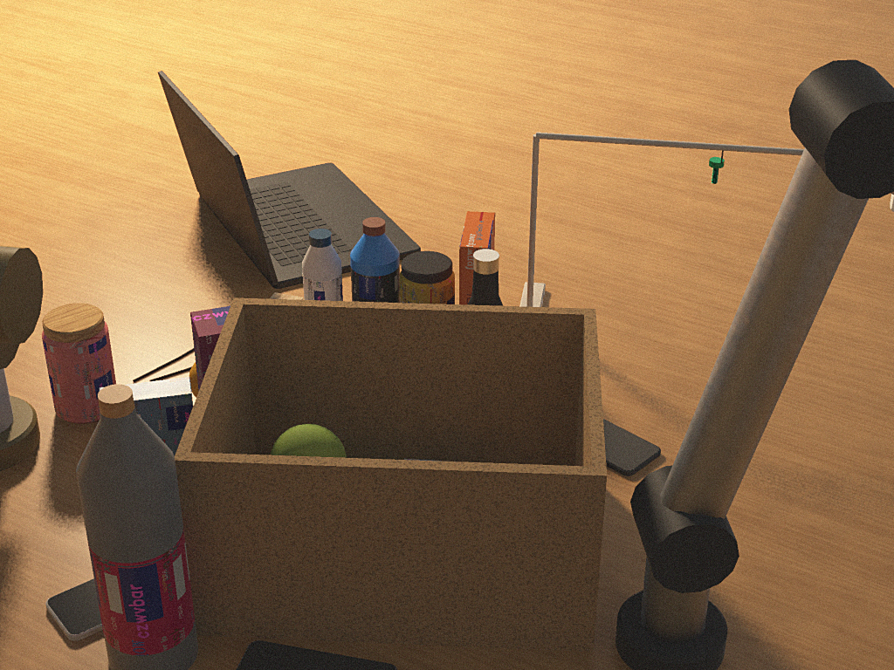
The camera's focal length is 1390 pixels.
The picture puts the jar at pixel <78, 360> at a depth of 5.5 feet.
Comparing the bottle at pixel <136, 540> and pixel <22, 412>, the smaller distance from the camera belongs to the bottle at pixel <136, 540>.
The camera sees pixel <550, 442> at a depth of 5.3 feet.
